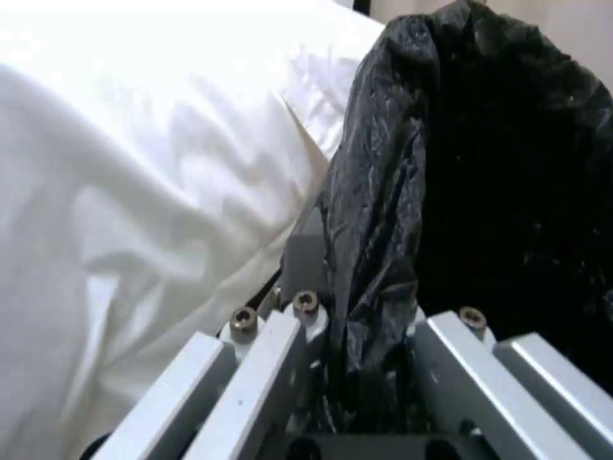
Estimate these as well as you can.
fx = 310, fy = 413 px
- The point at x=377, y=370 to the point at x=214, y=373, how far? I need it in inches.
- Best guess: 1.9 in.
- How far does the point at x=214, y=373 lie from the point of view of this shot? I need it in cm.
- It's about 8.0 cm away.
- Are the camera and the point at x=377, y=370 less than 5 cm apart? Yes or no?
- no
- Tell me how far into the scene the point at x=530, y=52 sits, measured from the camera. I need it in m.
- 0.147 m from the camera.
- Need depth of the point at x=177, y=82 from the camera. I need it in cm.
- Maybe 24.6 cm.
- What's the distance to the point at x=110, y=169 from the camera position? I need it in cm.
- 18.7 cm, roughly.
